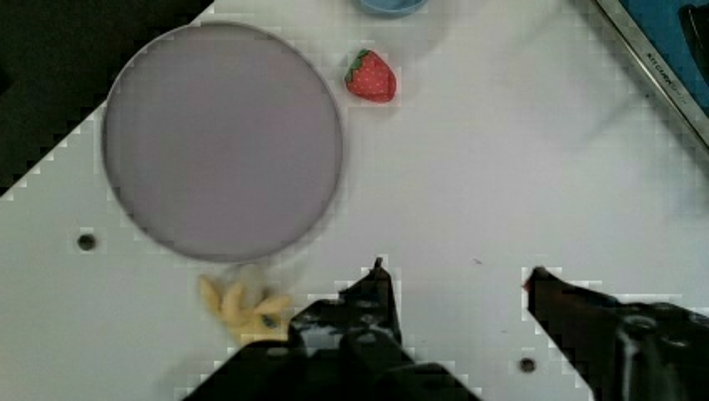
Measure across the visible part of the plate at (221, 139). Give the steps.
Actual span: about 23.8 cm
Opposite edges: (102, 142), (341, 142)
Apparent span = 341 - 102 = 239 px
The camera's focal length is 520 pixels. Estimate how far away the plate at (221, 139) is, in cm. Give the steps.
Distance = focal length * actual span / apparent span = 520 * 23.8 / 239 = 51.8 cm
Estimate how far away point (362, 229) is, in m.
0.560
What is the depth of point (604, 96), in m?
0.564
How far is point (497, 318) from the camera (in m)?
0.557
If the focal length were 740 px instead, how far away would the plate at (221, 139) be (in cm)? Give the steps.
Distance = focal length * actual span / apparent span = 740 * 23.8 / 239 = 73.7 cm
